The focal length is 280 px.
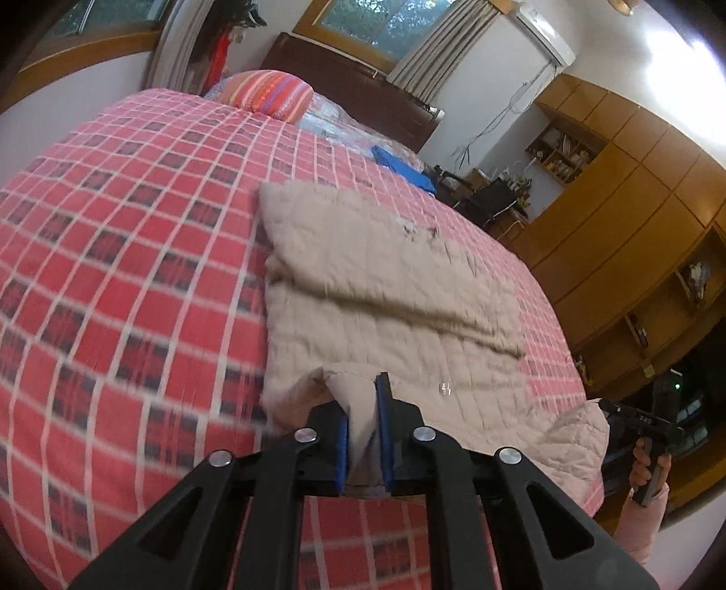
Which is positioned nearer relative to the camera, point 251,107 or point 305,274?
point 305,274

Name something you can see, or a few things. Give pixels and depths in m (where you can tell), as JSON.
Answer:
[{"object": "bed", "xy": [114, 254]}, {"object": "coat", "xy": [390, 291], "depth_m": 0.315}, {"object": "pillow", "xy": [268, 93], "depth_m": 0.932}]

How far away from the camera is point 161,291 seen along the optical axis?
199mm

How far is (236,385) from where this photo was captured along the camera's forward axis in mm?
196

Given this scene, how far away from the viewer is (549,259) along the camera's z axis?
1.578 m

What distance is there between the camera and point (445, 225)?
647 millimetres

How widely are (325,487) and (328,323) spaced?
0.215 meters

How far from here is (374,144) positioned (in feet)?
5.740

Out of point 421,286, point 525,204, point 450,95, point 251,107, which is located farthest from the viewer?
point 525,204

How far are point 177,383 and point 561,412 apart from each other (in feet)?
2.223

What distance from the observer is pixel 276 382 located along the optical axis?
20.6 cm

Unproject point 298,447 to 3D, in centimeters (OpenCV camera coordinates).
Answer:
(-1.8, 3.9, 7.1)

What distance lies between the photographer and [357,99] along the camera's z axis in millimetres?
1885

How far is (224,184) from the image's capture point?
31.6cm

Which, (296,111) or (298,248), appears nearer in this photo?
(298,248)

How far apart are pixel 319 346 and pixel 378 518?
0.541 ft

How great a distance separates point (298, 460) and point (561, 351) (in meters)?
0.855

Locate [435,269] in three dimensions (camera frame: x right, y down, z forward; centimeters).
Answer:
(10.8, -5.8, 40.1)
